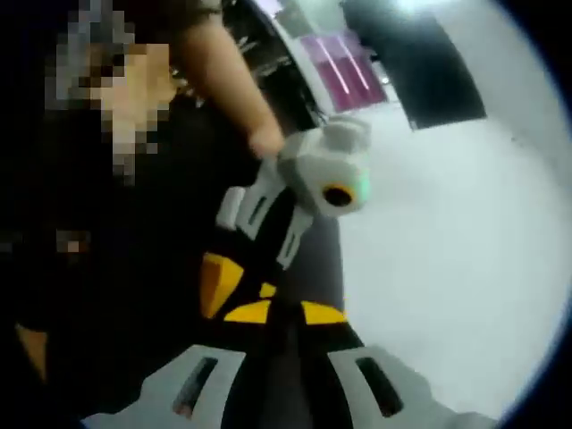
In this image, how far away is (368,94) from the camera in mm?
523

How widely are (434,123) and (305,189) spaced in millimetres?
601

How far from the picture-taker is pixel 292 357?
0.199m

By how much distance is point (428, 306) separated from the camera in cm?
44.3

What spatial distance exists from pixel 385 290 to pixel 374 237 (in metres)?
0.237

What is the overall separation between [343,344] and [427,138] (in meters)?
1.340

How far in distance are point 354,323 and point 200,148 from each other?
2.197 ft

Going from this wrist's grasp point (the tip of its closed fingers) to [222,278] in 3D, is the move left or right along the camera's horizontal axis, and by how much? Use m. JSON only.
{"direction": "left", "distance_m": 0.053}

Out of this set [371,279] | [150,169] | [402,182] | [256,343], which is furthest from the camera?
[402,182]

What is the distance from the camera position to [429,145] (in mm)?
858

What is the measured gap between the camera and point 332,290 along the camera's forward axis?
478 millimetres

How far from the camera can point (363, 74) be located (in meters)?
0.504

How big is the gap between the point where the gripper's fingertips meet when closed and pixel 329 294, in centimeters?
35.8

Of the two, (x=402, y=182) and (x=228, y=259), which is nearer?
(x=228, y=259)

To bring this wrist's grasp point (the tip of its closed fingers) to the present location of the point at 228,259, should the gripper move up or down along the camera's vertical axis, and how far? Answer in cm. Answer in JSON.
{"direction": "up", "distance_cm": 2.6}

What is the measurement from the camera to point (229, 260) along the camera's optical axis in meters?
0.120

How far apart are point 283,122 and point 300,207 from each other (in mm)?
387

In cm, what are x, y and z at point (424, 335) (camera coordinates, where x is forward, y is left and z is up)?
(39.0, -43.6, -38.2)

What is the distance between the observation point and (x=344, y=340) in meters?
0.063

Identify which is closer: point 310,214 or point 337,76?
point 310,214

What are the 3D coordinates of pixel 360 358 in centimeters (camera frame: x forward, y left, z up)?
(4.8, -2.6, -5.0)

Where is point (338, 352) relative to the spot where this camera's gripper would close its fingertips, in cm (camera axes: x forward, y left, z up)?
(-7.3, -0.8, 0.5)

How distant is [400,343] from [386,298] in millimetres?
177

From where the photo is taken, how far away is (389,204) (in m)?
0.791

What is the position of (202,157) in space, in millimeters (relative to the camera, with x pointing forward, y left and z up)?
(158, 79, 54)

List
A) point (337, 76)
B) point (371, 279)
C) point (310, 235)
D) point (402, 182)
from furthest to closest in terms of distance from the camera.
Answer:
1. point (402, 182)
2. point (371, 279)
3. point (337, 76)
4. point (310, 235)

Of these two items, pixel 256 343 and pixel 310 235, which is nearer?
pixel 256 343
